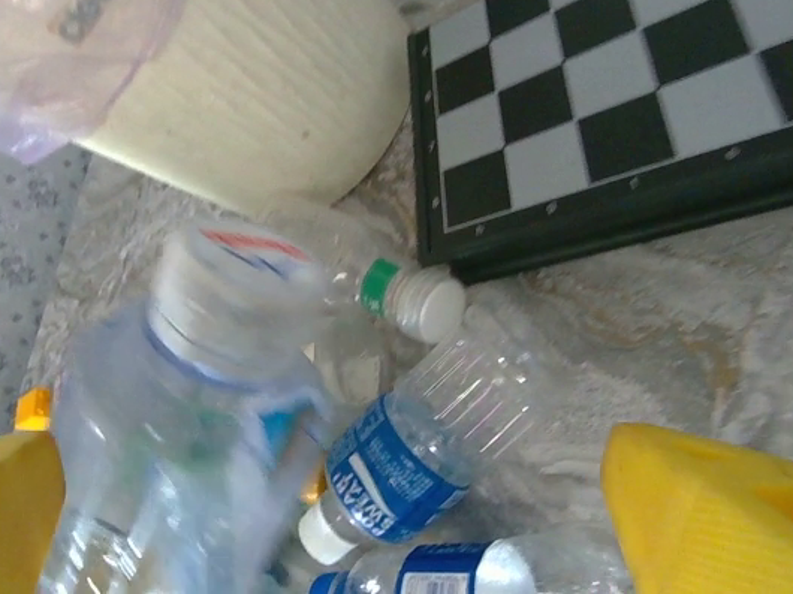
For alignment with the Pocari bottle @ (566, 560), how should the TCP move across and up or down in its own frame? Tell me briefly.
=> You'd move 11.0cm to the right and 17.8cm down.
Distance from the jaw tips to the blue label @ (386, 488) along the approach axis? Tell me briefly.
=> Roughly 12.9cm ahead of the tips.
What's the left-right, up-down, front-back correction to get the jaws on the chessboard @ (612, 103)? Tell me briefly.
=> You'd move 14.4cm to the right, 0.7cm up and 22.3cm forward.
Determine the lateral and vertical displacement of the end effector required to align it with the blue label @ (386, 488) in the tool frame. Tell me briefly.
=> Jog 2.8cm to the right and 15.4cm down.
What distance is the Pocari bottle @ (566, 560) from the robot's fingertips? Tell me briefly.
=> Something like 23.6cm.
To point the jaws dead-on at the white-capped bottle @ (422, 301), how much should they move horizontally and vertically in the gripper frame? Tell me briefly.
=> You'd move 5.2cm to the right and 9.5cm down.
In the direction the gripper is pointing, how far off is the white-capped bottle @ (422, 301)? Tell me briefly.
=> Something like 20.2cm.
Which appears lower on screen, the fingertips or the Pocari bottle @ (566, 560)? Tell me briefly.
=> In the picture, the Pocari bottle @ (566, 560) appears lower than the fingertips.
